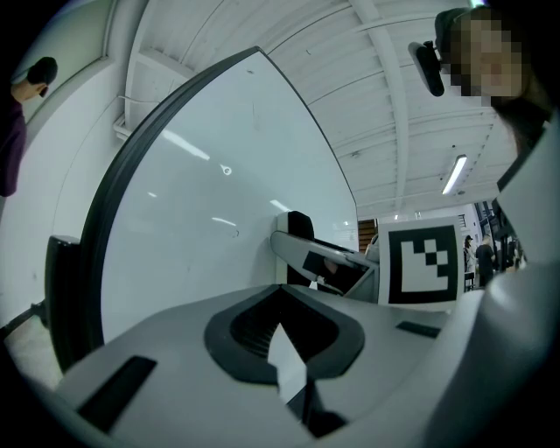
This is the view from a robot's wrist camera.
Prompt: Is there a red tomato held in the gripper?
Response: No, there is no red tomato in the gripper.

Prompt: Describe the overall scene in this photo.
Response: A wide-angle, fisheye view looks up past a grey and black gripper toward a large glossy white panel with a dark edge. A square black-and-white marker sits to the right, under a white ceiling with beams and lights. Parts of people are visible near the left and upper right edges.

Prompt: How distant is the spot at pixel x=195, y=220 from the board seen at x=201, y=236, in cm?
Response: 1.5

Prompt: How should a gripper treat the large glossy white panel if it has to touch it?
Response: Touch it gently with soft contact and avoid dragging hard edges across it, so the smooth surface isn't scratched.

